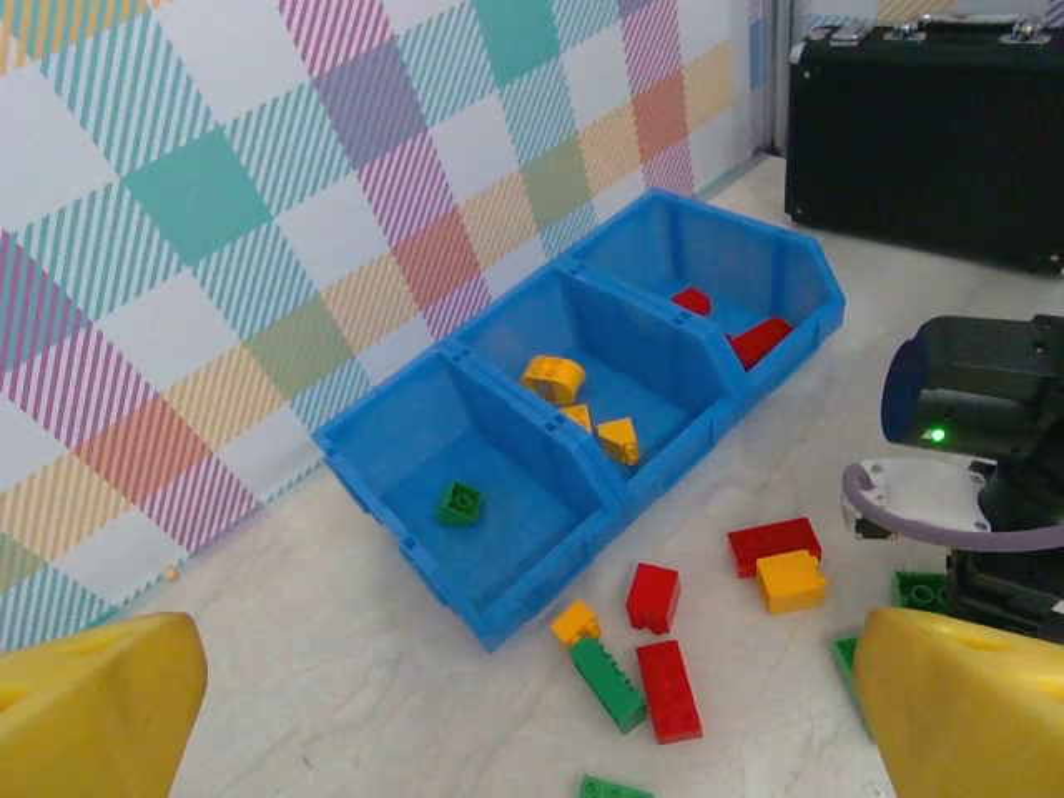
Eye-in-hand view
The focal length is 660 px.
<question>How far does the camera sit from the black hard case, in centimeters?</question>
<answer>From the viewpoint of this photo, the black hard case is 62.7 cm away.</answer>
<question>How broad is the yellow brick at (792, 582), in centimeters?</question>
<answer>The width across the yellow brick at (792, 582) works out to 4.4 cm.</answer>
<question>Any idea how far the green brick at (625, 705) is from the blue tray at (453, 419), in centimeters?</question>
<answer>The green brick at (625, 705) and the blue tray at (453, 419) are 32.5 cm apart.</answer>
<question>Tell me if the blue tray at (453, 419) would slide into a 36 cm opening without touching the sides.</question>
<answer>yes</answer>
